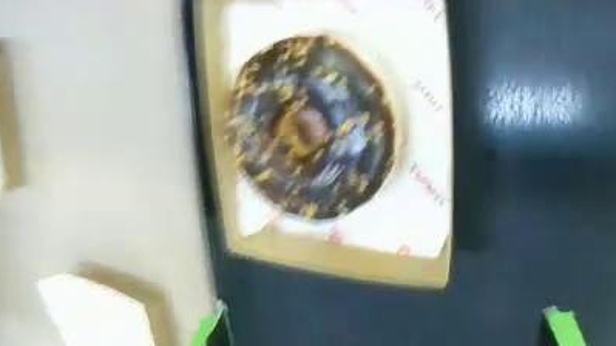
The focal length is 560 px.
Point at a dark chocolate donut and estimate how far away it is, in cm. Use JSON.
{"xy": [312, 125], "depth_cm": 25.9}
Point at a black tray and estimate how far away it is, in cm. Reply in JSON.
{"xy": [607, 40], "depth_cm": 22.8}
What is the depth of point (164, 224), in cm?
38.4
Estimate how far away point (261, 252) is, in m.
0.300
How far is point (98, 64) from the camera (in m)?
0.370
